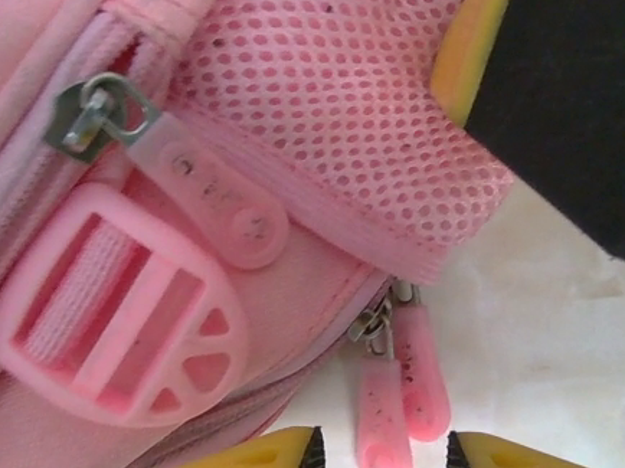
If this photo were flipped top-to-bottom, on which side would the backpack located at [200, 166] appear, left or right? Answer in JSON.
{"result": "left"}

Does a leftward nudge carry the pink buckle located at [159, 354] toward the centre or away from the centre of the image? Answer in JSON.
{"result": "away from the centre"}

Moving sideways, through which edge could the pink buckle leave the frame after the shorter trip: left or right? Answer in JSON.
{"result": "left"}

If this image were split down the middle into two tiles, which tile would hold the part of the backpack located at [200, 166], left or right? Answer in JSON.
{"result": "left"}

